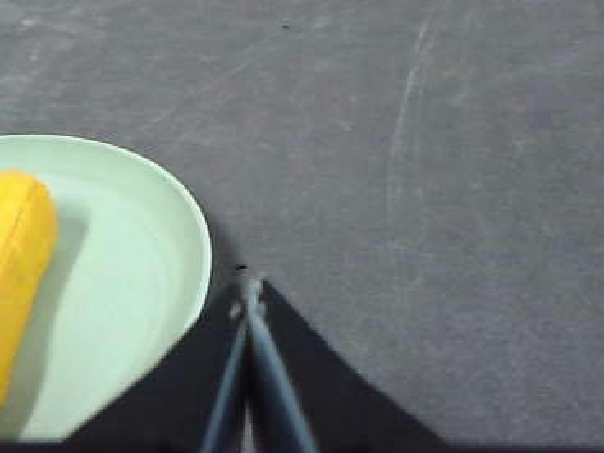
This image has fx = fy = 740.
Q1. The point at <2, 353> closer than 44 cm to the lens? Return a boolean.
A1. True

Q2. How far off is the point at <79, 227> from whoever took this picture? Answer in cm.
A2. 32.9 cm

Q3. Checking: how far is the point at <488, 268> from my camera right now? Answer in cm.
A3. 31.5 cm

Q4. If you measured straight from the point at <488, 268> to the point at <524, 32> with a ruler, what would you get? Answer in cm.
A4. 23.9 cm

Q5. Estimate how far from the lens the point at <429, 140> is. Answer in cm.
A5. 39.1 cm

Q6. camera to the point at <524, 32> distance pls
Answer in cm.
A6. 49.2 cm

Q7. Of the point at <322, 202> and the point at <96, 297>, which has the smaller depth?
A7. The point at <96, 297>

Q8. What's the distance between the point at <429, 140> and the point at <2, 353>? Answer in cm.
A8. 23.6 cm

